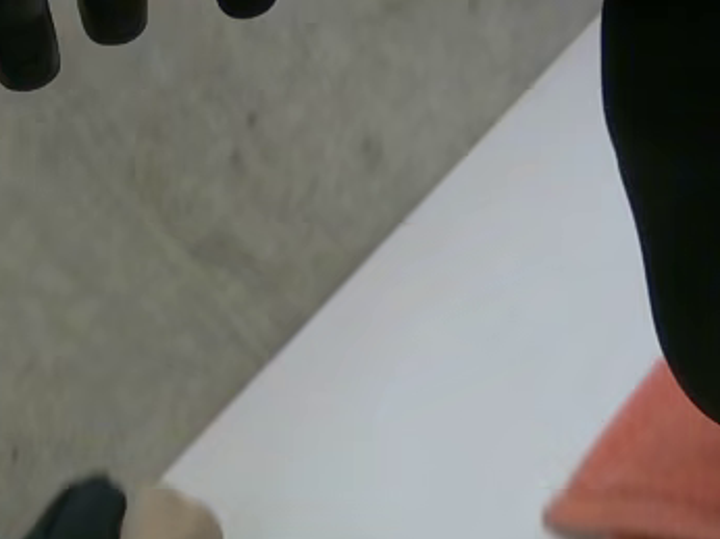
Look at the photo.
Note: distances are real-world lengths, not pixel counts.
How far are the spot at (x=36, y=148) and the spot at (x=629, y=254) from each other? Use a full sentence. The segment joining the spot at (x=36, y=148) and the spot at (x=629, y=254) has a length of 0.447 metres.
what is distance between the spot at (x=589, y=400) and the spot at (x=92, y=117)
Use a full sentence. The spot at (x=589, y=400) and the spot at (x=92, y=117) sit about 0.466 metres from each other.
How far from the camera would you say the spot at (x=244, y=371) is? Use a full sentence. The spot at (x=244, y=371) sits 0.713 metres from the camera.
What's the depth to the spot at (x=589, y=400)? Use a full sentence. From where the picture was taken, the spot at (x=589, y=400) is about 0.378 metres away.
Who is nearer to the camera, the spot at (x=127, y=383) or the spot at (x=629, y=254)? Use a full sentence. Between the spot at (x=127, y=383) and the spot at (x=629, y=254), the lens is nearest to the spot at (x=629, y=254).
